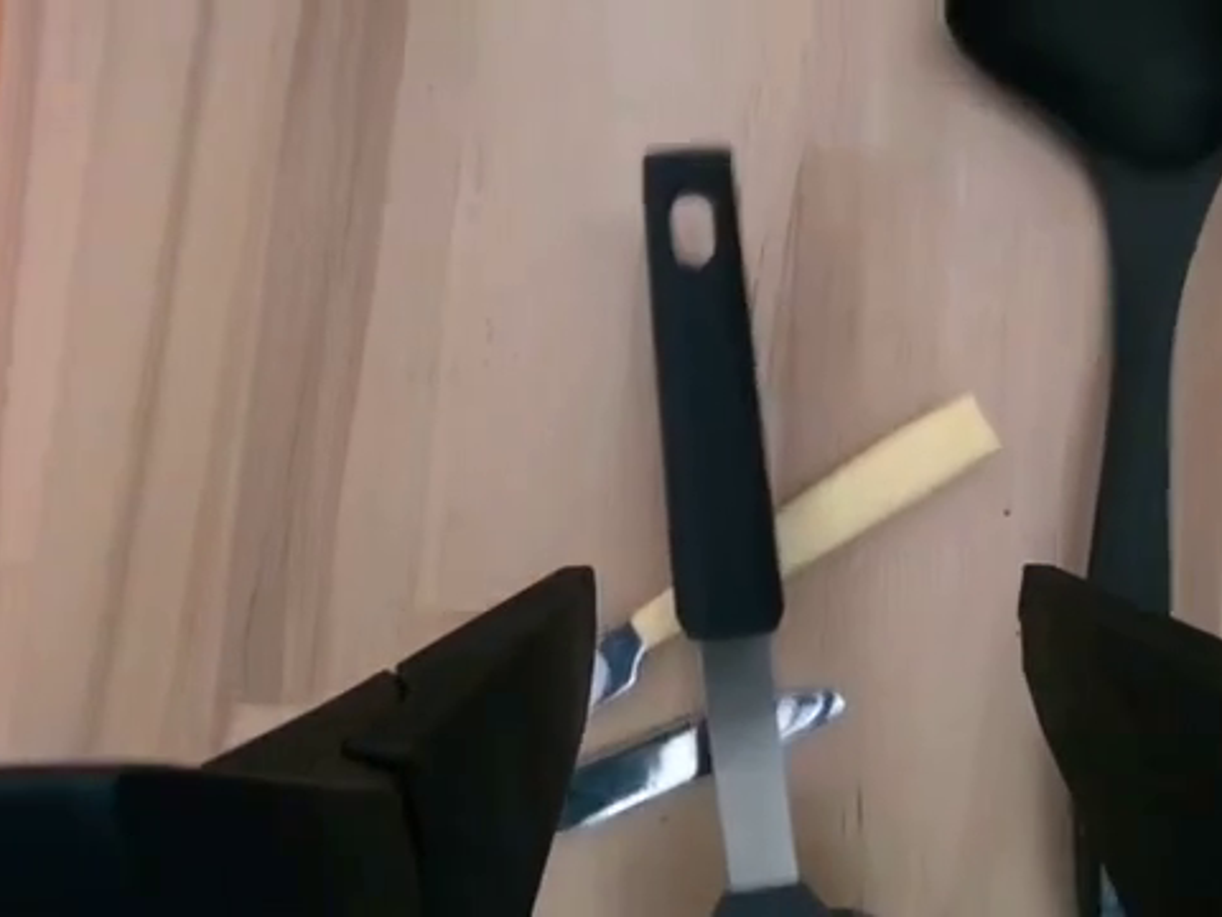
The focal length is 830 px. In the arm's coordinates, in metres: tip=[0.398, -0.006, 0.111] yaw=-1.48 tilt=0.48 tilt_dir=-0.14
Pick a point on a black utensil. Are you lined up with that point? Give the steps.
Black utensil: pixel (1141, 72)
Going straight down, the gripper lands at: (736, 589)
Error right in the image ~ 0.111 m
Error up in the image ~ 0.137 m
Image right, in the arm's axes = (cos(yaw), sin(yaw)) = (cos(-1.48), sin(-1.48)) = (0.091, -0.996)
Image up, in the arm's axes = (-sin(yaw), cos(yaw)) = (0.996, 0.091)
Move = error right * image right + error up * image up = 0.111 * (0.091, -0.996) + 0.137 * (0.996, 0.091) = (0.147, -0.098) m
Target = tip + move = (0.398, -0.006) + (0.147, -0.098) = (0.545, -0.104) m
Length of the move = sqrt(0.147**2 + (-0.098)**2) = 0.177 m
Lined up (within 0.02 m)? 0.177 >= 0.02, so no
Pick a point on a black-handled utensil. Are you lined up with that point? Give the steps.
Black-handled utensil: pixel (716, 480)
Going straight down, the gripper lands at: (736, 589)
Error right in the image ~ -0.006 m
Error up in the image ~ 0.026 m
Image right, in the arm's axes = (cos(yaw), sin(yaw)) = (cos(-1.48), sin(-1.48)) = (0.091, -0.996)
Image up, in the arm's axes = (-sin(yaw), cos(yaw)) = (0.996, 0.091)
Move = error right * image right + error up * image up = -0.006 * (0.091, -0.996) + 0.026 * (0.996, 0.091) = (0.025, 0.008) m
Target = tip + move = (0.398, -0.006) + (0.025, 0.008) = (0.423, 0.002) m
Length of the move = sqrt(0.025**2 + 0.008**2) = 0.026 m
Lined up (within 0.02 m)? 0.026 >= 0.02, so no
